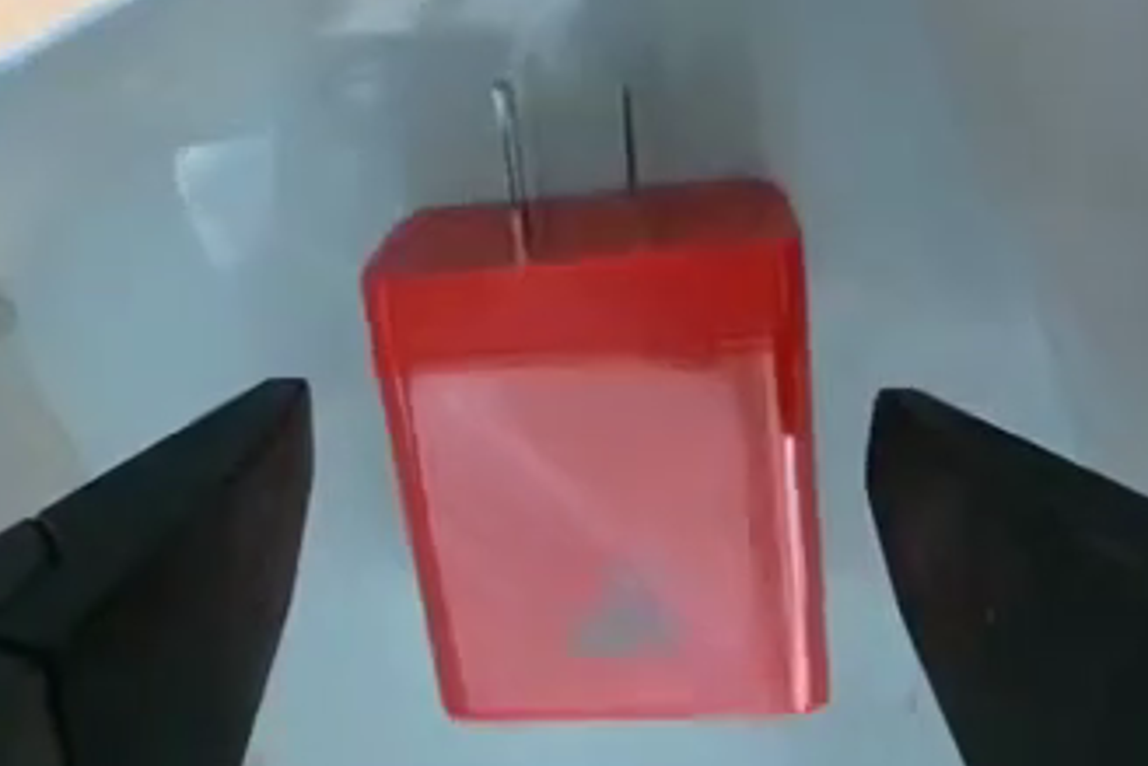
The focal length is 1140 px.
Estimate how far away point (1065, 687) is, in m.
0.075
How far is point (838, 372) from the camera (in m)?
0.143
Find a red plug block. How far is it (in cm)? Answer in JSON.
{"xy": [600, 452], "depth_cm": 11.6}
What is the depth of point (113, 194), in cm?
14.9
